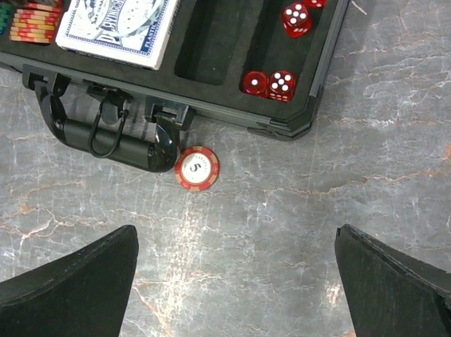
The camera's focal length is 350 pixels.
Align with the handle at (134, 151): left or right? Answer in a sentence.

With the gripper as reference, the handle at (134, 151) sits to the left.

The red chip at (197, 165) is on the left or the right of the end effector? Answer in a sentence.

The red chip at (197, 165) is positioned to the gripper's left.

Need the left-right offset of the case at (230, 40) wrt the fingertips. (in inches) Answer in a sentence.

Centering the tool tip on the case at (230, 40) calls for a sideways translation of 0.2 in to the left.

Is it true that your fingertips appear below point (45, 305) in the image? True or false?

False.

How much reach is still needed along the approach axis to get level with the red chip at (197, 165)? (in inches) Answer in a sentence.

Projected onto the approach axis, the distance from the fingertips to the red chip at (197, 165) comes to 5.0 in.

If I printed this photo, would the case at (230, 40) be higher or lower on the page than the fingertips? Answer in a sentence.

The case at (230, 40) is higher in the photo.

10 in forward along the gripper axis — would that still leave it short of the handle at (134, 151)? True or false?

False.

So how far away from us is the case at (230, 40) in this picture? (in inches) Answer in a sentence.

The camera is separated from the case at (230, 40) by 10.7 in.

